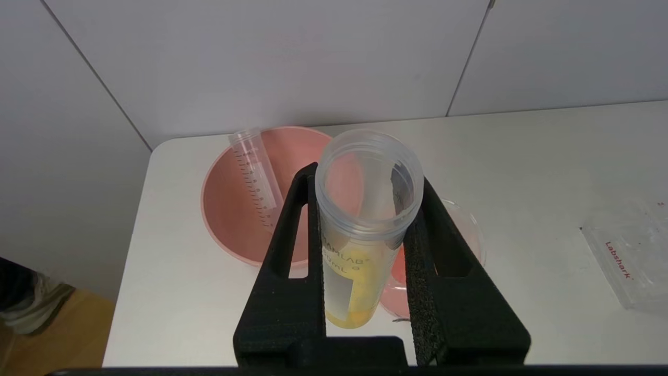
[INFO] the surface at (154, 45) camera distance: 13 in.
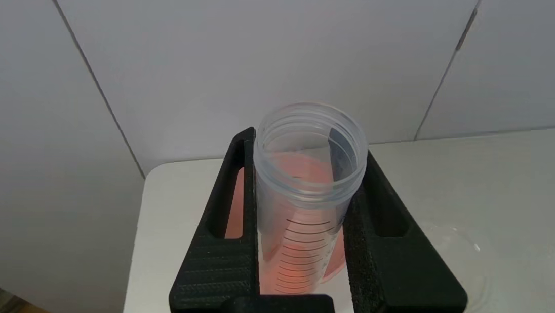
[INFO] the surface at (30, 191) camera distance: 19 in.
